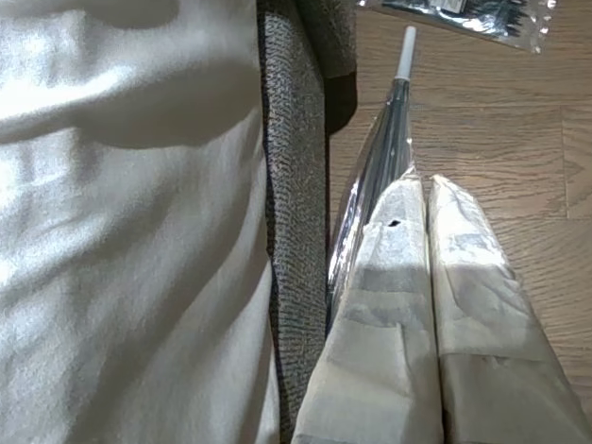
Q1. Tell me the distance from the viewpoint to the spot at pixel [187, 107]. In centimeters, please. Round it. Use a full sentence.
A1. From the lens, the spot at pixel [187, 107] is about 25cm away.

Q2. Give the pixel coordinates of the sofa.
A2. [298, 115]

